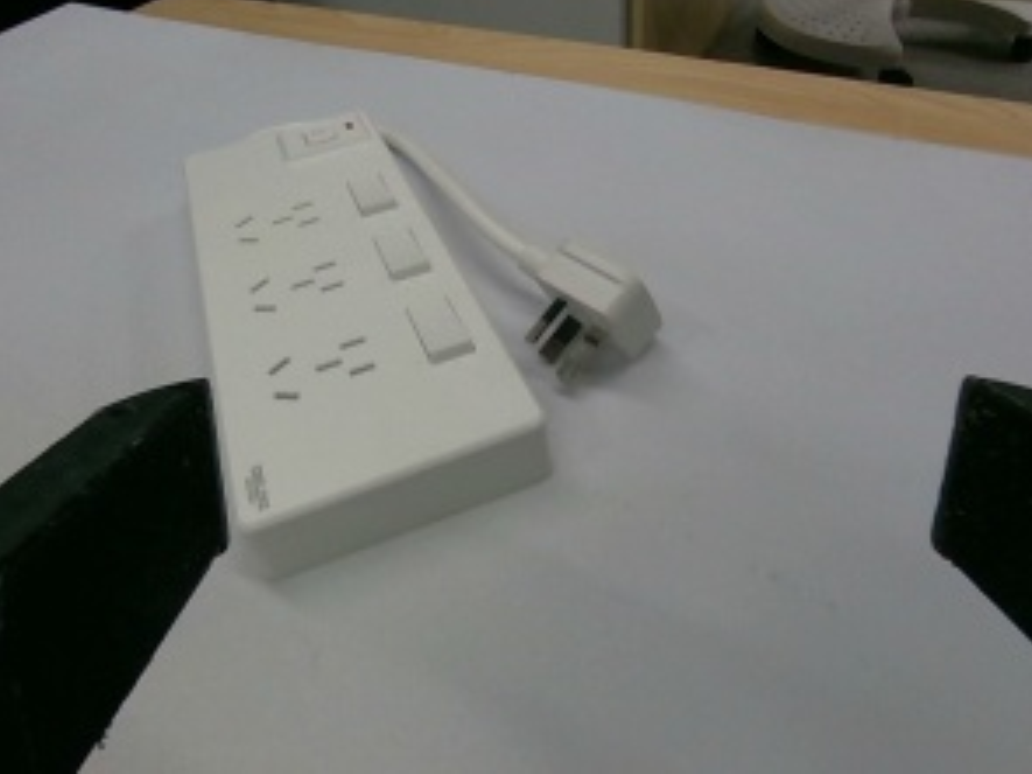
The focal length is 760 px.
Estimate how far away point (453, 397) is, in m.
0.214
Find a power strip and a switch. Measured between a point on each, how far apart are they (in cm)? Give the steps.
Power strip: at (379, 415), depth: about 21.2 cm
Switch: at (446, 341), depth: about 22.9 cm
Offset across the image: about 2.7 cm
Depth offset = 22.9 - 21.2 = 1.7 cm
Total distance = sqrt(offset across the image^2 + depth offset^2) = sqrt(2.7^2 + 1.7^2) = 3.2 cm
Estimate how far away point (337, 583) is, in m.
0.202
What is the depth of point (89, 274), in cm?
31.9
